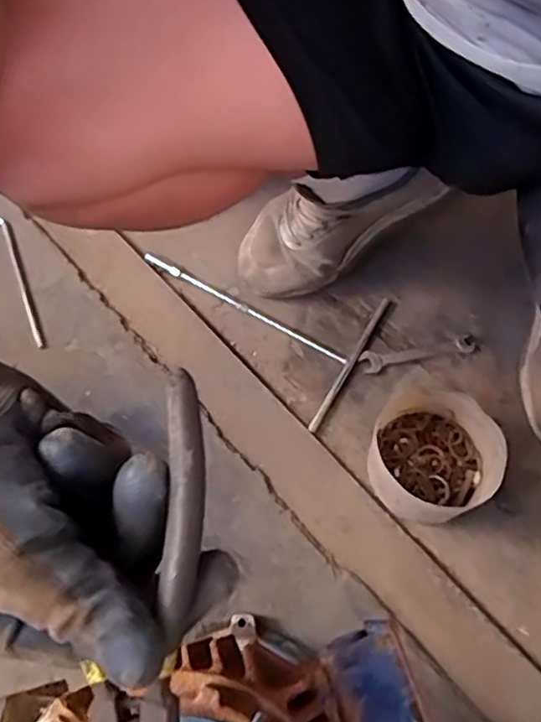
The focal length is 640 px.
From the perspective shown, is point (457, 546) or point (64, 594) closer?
point (64, 594)

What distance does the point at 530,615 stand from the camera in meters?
0.653

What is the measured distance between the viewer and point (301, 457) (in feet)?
2.319

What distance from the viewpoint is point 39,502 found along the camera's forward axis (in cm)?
21.0

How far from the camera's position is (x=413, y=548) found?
0.665m

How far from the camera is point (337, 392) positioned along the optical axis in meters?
0.733

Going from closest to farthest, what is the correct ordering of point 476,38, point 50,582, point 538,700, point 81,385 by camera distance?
point 50,582 < point 476,38 < point 538,700 < point 81,385

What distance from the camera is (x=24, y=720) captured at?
368 mm

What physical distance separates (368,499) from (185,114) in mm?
456

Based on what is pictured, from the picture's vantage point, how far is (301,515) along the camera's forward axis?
684mm

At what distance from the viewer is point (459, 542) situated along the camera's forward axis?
677mm

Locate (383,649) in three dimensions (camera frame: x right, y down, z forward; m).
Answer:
(0.067, 0.168, 0.385)

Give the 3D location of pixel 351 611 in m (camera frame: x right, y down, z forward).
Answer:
(0.080, 0.244, 0.643)

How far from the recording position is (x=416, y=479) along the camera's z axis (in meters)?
0.679

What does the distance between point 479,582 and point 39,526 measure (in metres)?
0.557

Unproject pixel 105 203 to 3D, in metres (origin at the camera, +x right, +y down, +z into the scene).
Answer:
(-0.105, -0.101, 0.410)

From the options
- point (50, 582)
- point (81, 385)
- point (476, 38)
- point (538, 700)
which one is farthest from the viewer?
point (81, 385)

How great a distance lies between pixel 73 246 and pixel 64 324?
0.108 metres

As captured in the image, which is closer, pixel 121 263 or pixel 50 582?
pixel 50 582

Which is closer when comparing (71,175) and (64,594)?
(64,594)

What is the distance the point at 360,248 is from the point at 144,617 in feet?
1.984

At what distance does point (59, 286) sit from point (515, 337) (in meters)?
0.550

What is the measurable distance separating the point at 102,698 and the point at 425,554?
49.1 cm
